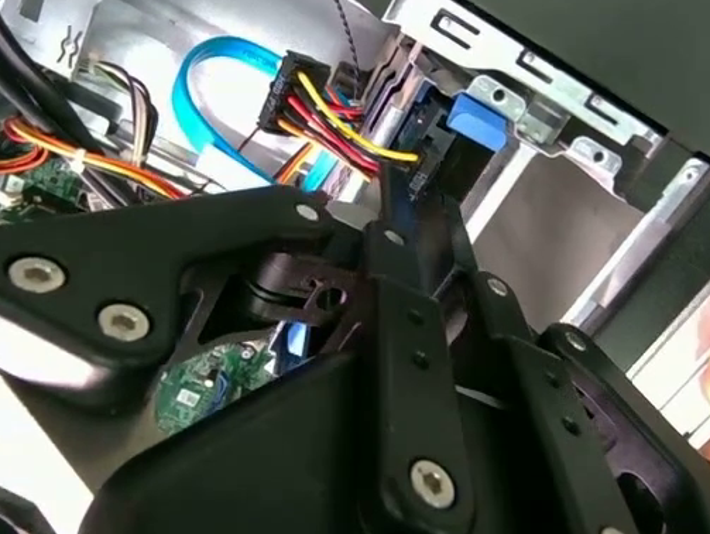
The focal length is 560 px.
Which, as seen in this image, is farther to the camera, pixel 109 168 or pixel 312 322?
pixel 109 168

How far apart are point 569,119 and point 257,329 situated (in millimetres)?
107

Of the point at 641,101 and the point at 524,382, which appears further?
the point at 641,101

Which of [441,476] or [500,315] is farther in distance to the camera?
[500,315]

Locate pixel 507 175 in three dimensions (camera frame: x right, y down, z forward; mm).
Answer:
(46, -27, 166)

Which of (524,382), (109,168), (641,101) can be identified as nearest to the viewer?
(524,382)

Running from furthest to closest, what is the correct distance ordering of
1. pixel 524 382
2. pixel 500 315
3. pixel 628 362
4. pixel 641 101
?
pixel 628 362 > pixel 641 101 > pixel 500 315 > pixel 524 382

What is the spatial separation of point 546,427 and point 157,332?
2.19 inches

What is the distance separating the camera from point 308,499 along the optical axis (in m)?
0.065

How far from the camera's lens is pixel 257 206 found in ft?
0.347

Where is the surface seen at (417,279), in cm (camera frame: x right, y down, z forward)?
(1.2, 0.2, 10.9)

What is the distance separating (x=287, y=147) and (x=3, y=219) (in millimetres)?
154

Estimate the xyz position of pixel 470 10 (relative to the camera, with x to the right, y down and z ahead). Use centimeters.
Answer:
(2.8, -6.2, 13.1)

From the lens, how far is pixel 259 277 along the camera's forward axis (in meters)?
0.106

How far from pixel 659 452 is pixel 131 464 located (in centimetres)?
8.3

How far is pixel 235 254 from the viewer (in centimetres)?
9.5

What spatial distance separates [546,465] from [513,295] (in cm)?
5.3

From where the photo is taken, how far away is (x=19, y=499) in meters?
0.355

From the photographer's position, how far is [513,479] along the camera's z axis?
80 mm

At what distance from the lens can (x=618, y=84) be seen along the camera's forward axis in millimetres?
135

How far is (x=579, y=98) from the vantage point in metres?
0.141

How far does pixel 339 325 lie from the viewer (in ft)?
0.359

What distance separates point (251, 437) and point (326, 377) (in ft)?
0.055
